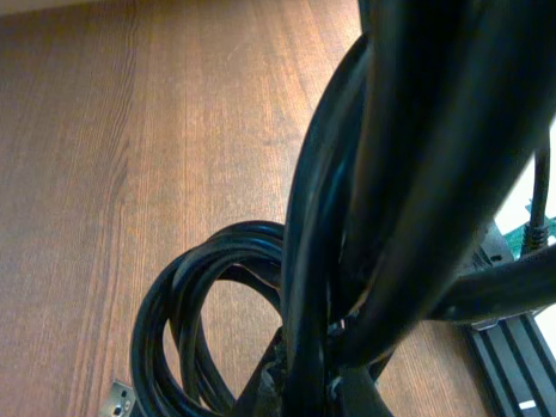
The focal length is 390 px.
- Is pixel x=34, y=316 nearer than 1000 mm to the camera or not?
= Yep.
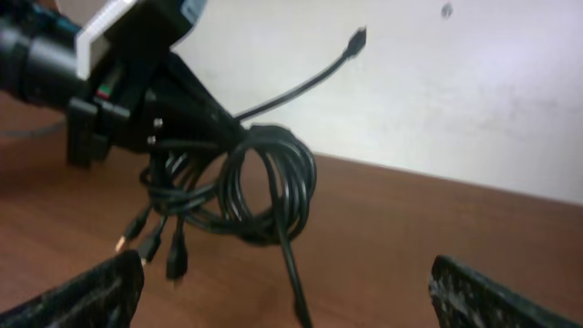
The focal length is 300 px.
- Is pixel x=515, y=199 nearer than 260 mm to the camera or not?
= Nope.
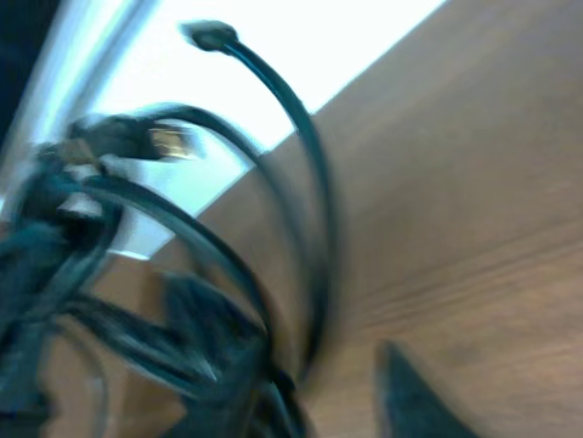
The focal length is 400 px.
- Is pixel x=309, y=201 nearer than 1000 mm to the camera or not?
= Yep.
